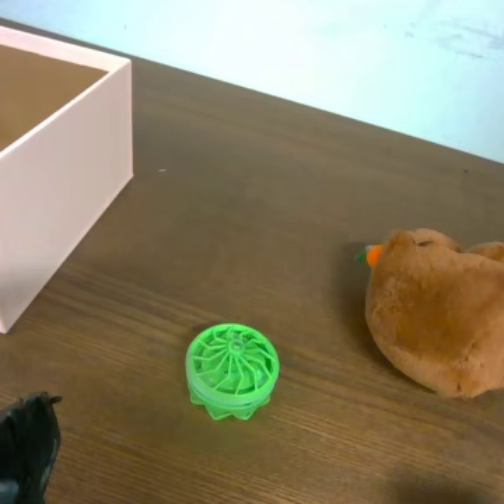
> Seen from the camera, is the motion left or right when the hand shifts sideways from where the green disc at column 233, row 370 is to where the brown plush at column 458, row 315 is?
Right.
> To crop this photo so the brown plush at column 458, row 315 stays in but the green disc at column 233, row 370 is cut off, which side should I trim from, left or right?
Left.
